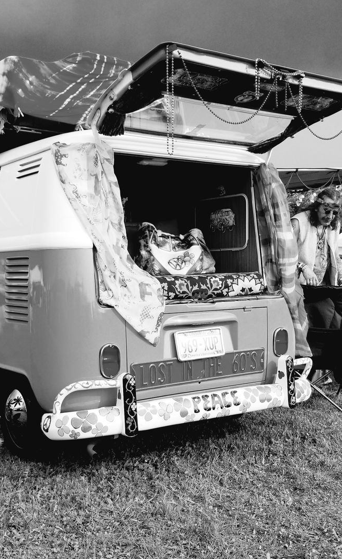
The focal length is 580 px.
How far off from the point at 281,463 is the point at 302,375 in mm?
754

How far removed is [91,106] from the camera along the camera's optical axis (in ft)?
14.7

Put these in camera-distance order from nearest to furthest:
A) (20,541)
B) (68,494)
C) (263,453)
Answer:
(20,541) < (68,494) < (263,453)

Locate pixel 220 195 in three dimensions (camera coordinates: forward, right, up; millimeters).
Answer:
(4961, 421, 719)

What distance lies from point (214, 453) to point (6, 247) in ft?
6.69

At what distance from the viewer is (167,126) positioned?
399 centimetres

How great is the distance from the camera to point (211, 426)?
480cm

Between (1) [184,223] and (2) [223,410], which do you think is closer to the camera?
(2) [223,410]

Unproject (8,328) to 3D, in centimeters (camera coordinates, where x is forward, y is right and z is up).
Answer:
(380, -105, -32)

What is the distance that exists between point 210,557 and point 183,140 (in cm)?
273

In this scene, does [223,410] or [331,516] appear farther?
[223,410]

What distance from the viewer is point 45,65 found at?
4.72m

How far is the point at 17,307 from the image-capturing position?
12.1 ft

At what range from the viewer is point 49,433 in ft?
10.9

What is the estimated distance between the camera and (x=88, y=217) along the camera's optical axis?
137 inches

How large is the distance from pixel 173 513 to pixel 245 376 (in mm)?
1191

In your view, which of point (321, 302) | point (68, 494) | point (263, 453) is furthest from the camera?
point (321, 302)

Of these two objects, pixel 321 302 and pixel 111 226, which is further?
pixel 321 302

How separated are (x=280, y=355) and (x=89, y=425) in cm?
161

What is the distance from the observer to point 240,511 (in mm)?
3304

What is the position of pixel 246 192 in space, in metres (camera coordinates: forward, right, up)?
(4.65, 0.60, 0.70)

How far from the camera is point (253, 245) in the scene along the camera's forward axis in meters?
4.64

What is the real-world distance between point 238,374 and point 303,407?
1508mm
